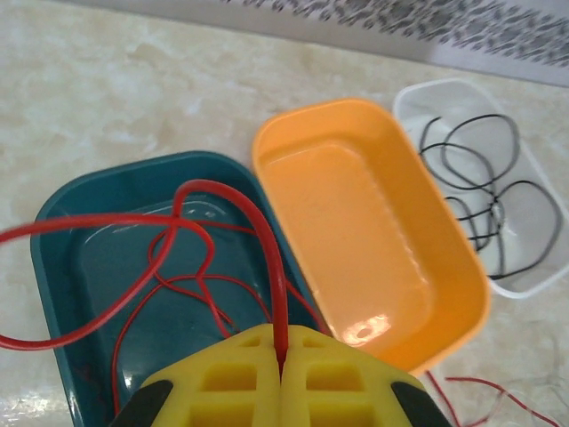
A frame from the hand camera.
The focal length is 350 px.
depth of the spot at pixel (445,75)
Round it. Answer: 0.51 m.
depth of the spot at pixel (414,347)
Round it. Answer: 0.31 m.
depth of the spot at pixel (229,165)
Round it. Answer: 0.28 m.
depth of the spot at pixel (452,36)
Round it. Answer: 0.47 m.
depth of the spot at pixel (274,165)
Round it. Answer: 0.36 m.
